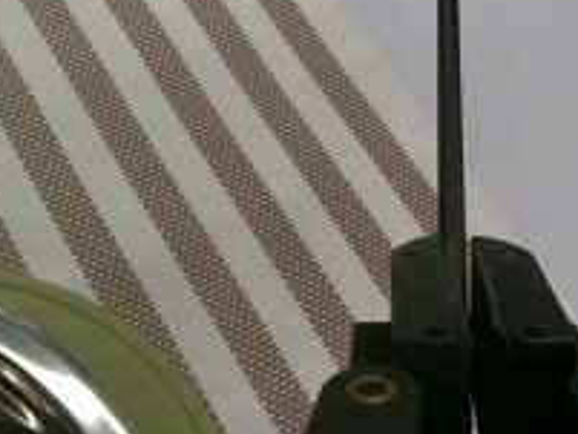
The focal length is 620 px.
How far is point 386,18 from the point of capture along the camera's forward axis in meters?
0.226

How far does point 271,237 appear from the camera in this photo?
18.7cm

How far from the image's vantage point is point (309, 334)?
174mm

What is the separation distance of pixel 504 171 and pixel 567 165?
24 mm

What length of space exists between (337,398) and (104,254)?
0.416ft

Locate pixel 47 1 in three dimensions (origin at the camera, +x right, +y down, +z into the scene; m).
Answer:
(-0.075, -0.069, 0.220)

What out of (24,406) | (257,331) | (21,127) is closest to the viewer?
(24,406)

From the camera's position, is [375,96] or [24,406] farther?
[375,96]

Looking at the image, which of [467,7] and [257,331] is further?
[467,7]

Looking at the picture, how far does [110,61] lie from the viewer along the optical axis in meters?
0.211

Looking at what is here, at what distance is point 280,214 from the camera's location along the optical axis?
190 mm

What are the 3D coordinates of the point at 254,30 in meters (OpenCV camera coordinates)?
(-0.010, -0.063, 0.220)

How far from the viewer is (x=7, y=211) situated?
0.187 m

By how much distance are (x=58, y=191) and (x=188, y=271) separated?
0.143ft

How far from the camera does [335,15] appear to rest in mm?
224

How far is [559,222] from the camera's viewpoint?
0.194 m

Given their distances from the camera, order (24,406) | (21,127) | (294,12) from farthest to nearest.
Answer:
1. (294,12)
2. (21,127)
3. (24,406)

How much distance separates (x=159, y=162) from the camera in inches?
7.71

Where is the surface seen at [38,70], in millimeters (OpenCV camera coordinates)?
(-74, -44, 208)

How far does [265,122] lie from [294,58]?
0.090ft

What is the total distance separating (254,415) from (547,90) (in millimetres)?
151

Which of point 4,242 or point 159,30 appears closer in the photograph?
point 4,242

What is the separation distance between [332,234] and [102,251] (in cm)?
6.4
